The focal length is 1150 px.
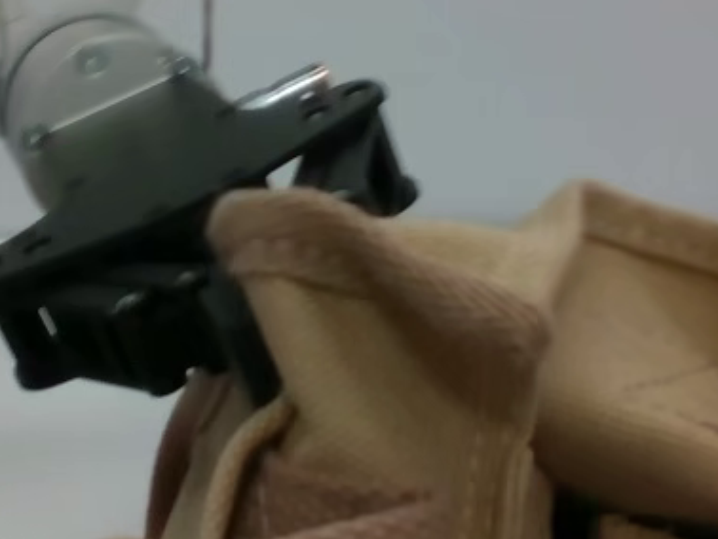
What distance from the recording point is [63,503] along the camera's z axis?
55.4 centimetres

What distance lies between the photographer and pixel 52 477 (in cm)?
57.0

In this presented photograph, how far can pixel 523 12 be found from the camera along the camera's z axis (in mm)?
788

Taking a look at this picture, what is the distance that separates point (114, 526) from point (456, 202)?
0.396 meters

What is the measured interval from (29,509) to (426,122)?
0.402 meters

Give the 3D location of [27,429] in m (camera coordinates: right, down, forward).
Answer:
(-0.173, 0.084, 0.602)

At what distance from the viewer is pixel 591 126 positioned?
2.740 feet

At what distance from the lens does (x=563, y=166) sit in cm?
84.7

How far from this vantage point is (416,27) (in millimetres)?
783

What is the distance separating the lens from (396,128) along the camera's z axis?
81.6 cm

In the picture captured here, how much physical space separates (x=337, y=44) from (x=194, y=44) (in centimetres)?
9.7

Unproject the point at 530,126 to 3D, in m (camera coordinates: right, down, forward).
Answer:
(0.123, -0.103, 0.829)

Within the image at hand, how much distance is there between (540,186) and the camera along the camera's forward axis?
33.56 inches

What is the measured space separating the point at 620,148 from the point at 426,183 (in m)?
0.143

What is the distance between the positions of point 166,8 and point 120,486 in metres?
0.338

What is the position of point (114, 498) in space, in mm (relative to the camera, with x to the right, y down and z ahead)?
(-119, 111, 562)

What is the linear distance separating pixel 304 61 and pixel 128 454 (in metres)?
0.317

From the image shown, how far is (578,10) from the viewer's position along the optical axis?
79.3 centimetres
